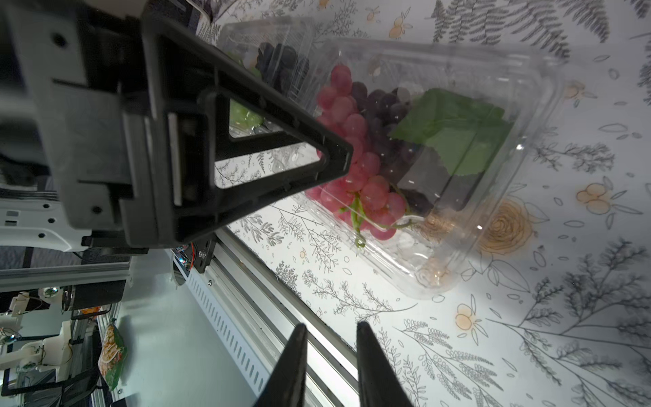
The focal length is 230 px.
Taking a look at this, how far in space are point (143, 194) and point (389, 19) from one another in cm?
26.7

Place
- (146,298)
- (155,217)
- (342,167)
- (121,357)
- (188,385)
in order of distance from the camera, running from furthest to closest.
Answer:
(121,357), (146,298), (188,385), (342,167), (155,217)

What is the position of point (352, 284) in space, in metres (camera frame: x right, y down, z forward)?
(0.025, 0.074, 0.229)

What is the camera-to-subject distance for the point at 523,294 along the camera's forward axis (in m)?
0.15

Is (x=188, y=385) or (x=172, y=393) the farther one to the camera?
(x=172, y=393)

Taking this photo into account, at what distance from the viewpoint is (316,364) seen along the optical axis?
246 millimetres

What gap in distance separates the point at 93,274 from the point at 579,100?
0.92 m

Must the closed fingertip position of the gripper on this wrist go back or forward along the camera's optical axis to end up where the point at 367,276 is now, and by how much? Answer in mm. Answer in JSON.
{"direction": "forward", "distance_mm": 125}

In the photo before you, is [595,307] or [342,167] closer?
[342,167]

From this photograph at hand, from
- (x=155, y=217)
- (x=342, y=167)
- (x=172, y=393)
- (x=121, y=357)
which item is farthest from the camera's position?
(x=121, y=357)

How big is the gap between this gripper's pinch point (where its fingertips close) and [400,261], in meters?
0.13

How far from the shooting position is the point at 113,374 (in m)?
0.59

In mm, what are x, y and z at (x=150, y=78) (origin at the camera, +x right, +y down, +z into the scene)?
(-47, -31, 61)

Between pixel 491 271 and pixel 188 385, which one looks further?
pixel 188 385

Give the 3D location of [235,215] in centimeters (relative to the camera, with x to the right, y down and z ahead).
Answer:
(-3.7, 0.4, 9.0)

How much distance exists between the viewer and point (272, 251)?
0.30 m

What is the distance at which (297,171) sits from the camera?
10.2cm

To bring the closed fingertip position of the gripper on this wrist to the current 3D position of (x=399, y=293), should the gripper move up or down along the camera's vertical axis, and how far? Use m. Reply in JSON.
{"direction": "down", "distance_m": 0.022}

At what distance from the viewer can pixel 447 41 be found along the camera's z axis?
0.649ft

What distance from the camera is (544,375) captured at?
14.4 cm

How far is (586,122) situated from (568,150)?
0.02m

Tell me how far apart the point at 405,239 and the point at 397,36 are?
0.19 meters

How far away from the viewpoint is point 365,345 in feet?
0.26

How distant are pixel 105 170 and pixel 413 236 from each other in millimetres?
195

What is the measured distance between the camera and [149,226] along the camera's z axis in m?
0.08

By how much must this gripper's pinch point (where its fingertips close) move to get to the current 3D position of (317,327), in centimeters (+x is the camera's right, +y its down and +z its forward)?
(-1.2, 7.4, 15.4)

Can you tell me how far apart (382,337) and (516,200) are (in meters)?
0.15
